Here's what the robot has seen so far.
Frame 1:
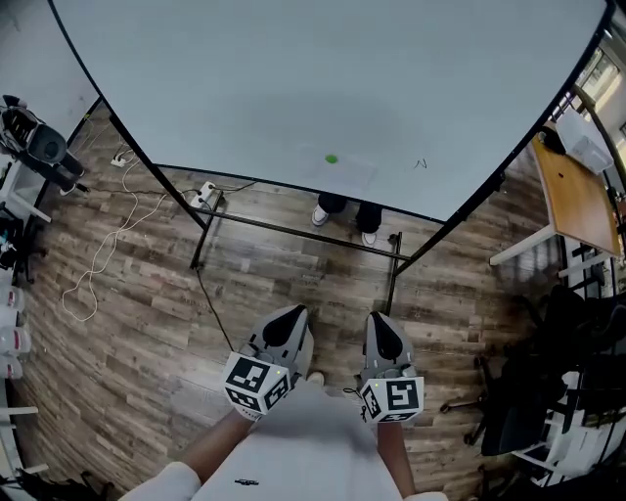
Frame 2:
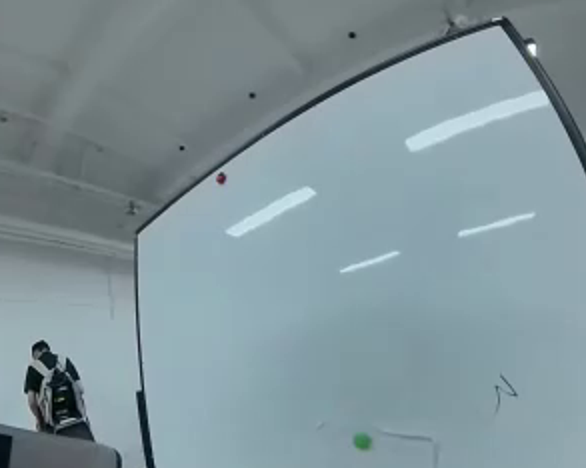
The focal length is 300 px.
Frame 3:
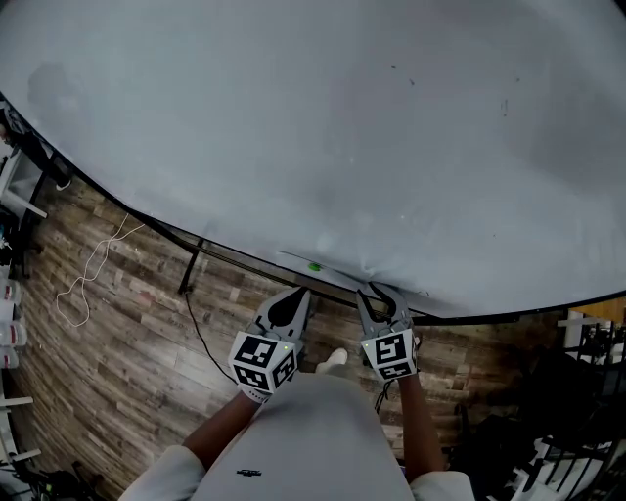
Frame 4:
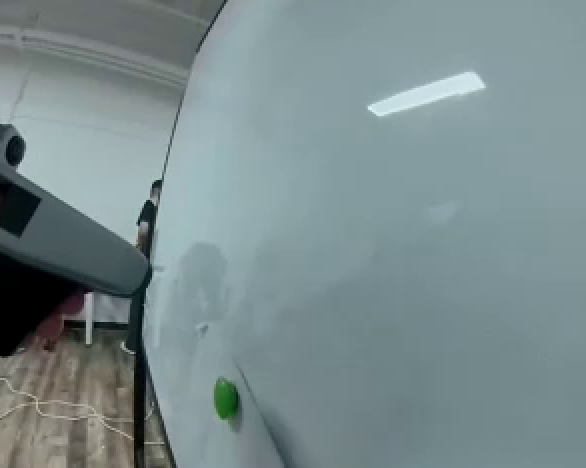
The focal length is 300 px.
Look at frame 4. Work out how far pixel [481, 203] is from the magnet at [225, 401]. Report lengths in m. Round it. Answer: approx. 0.2 meters
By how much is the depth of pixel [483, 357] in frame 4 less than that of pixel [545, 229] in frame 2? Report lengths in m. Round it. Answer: 0.3 meters
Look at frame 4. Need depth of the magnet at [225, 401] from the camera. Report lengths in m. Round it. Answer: approx. 0.2 meters
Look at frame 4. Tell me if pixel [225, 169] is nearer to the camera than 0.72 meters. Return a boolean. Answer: true
